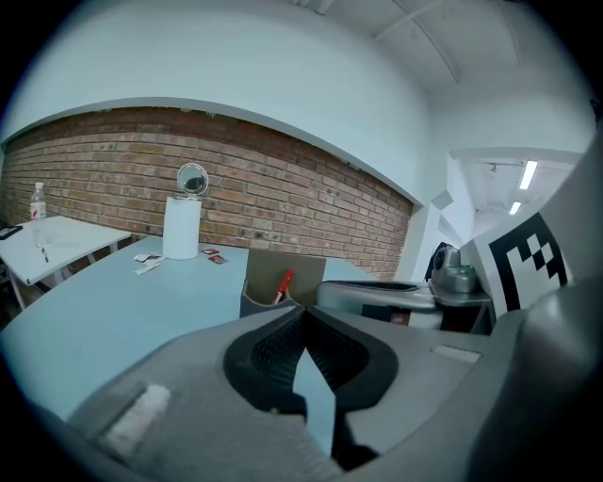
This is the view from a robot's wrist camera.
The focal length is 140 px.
the depth at point (x=384, y=229) in inches? Just the number.
45.3
Estimate the camera's range to point (x=216, y=236). In inches, please. Just the number.
25.9
What distance is point (x=206, y=138) from the camera at in inches? Just the number.
20.9
what is distance of point (x=230, y=137) to the camera
In inches, please. Just the number.
22.7
